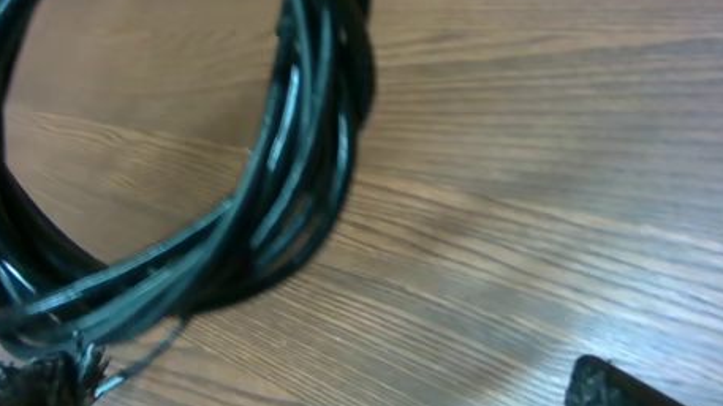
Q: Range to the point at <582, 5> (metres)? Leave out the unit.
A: 0.347
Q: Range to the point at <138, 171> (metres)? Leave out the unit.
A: 0.496
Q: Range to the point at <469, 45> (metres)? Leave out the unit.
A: 0.376
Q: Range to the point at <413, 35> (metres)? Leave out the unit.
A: 0.401
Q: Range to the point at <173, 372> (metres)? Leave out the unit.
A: 0.392
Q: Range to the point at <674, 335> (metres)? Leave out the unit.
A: 0.263
